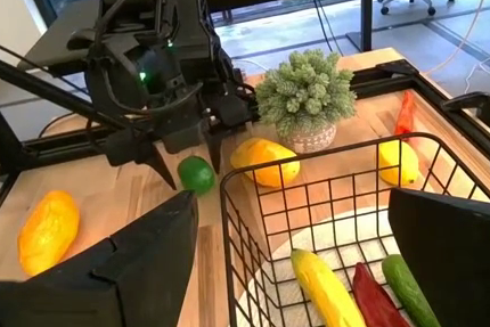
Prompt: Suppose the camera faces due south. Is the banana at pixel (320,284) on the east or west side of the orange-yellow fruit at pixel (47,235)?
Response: west

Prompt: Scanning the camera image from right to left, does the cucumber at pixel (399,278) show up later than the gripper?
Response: no

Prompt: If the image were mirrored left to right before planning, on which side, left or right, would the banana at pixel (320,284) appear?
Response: left

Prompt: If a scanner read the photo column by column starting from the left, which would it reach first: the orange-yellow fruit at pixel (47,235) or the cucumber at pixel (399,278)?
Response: the orange-yellow fruit

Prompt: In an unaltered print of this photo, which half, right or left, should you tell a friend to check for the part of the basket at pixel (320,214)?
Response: right

